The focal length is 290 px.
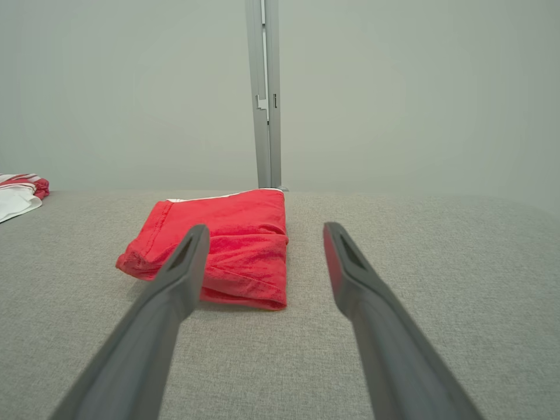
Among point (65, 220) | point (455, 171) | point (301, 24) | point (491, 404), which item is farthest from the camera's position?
point (455, 171)

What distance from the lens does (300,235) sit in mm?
383

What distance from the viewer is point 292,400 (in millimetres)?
209

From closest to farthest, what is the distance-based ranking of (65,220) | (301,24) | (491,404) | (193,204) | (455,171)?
(491,404)
(193,204)
(65,220)
(301,24)
(455,171)

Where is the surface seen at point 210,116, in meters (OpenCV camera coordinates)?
(-0.194, -0.260, 0.795)

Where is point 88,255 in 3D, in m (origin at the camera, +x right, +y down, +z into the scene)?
(-0.246, 0.059, 0.350)

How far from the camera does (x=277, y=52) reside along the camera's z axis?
2.349 ft

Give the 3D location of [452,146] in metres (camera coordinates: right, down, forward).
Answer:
(0.443, -0.164, 0.774)

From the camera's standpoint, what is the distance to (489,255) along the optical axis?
350 mm

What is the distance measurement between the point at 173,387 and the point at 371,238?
0.899 feet

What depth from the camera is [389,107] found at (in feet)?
2.456

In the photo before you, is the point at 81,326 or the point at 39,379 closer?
the point at 39,379

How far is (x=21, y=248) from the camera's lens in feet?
1.210

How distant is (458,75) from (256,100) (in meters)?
0.485

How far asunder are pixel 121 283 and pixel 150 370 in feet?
0.949

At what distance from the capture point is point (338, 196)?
19.72 inches

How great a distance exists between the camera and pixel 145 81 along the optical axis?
2.509 feet

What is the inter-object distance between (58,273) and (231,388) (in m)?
0.259

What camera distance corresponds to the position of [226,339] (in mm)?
248

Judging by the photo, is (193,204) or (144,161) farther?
(144,161)

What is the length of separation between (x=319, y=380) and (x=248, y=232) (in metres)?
0.146

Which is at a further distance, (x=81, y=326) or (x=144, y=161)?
(x=144, y=161)

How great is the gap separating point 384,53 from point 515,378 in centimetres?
68.9
